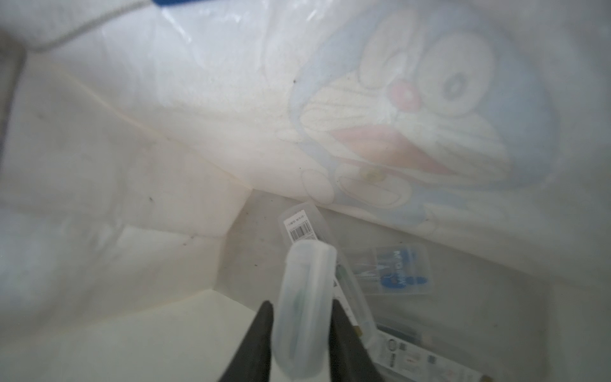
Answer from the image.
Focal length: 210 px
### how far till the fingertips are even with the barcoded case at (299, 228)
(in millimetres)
~95 mm

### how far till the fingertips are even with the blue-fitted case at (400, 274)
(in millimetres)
~87 mm

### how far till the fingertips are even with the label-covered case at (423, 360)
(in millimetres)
~35 mm

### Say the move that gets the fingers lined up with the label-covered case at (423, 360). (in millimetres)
98 mm right and 104 mm down

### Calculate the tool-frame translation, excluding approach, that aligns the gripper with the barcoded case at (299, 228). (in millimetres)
3 mm left and 27 mm down

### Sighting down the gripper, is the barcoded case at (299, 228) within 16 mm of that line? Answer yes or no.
no

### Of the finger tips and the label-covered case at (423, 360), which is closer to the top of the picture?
the finger tips

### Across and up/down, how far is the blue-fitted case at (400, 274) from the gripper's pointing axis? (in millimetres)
94 mm right and 71 mm down

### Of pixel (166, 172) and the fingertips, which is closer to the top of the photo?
pixel (166, 172)

